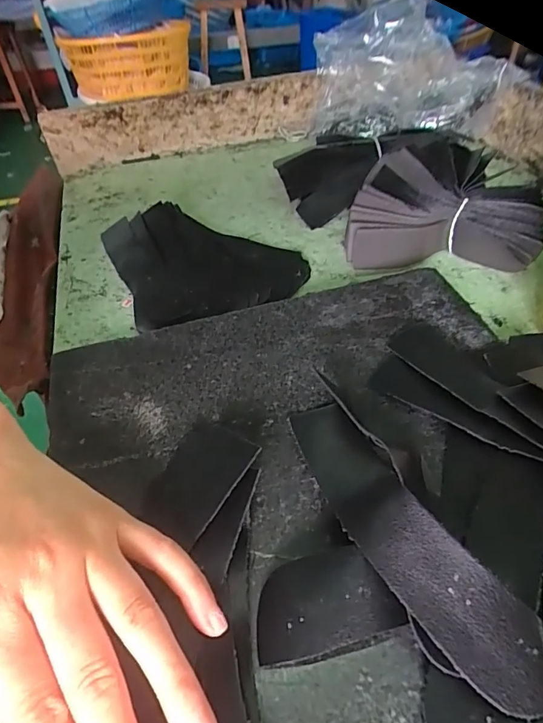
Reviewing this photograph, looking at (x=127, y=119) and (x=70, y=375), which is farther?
(x=127, y=119)

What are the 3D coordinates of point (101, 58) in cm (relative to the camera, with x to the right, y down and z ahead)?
(-76.6, -136.2, 198.4)

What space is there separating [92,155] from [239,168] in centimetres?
19.1

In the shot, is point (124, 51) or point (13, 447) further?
point (124, 51)

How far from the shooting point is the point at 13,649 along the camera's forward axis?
15.8 centimetres

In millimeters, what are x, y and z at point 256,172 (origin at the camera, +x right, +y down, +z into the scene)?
(-19, -235, 554)

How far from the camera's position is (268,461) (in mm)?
251

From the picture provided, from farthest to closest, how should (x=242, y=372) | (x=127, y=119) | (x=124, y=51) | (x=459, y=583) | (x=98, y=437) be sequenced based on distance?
(x=124, y=51), (x=127, y=119), (x=242, y=372), (x=98, y=437), (x=459, y=583)

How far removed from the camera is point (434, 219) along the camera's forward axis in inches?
15.63

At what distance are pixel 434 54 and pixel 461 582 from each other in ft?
2.157

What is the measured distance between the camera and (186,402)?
0.924ft

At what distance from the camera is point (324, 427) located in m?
0.259

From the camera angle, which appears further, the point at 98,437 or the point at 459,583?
the point at 98,437

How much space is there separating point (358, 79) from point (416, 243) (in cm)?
33.1

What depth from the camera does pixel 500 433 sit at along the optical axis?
0.805 feet

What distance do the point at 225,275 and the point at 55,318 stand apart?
0.490 ft

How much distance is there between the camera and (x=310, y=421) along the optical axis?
26.5 cm

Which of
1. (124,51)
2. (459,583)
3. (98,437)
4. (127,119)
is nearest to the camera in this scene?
(459,583)

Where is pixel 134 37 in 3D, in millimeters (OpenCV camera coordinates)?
(-601, -1421, 1936)

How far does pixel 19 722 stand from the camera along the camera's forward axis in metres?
0.152

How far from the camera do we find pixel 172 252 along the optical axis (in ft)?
1.356

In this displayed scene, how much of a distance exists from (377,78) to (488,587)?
59.5 cm

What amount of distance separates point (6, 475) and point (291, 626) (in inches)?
5.71
